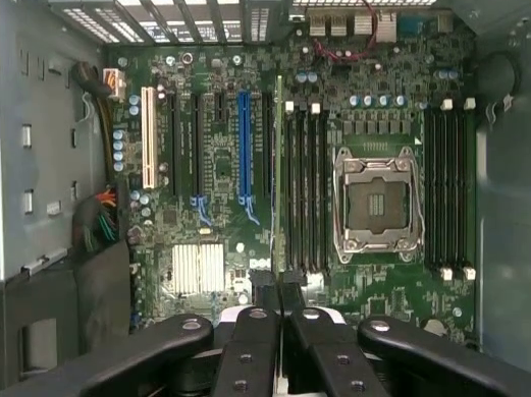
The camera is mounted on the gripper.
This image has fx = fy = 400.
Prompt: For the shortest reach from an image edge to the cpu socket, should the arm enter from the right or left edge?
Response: right

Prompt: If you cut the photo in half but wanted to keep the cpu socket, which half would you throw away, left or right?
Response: left

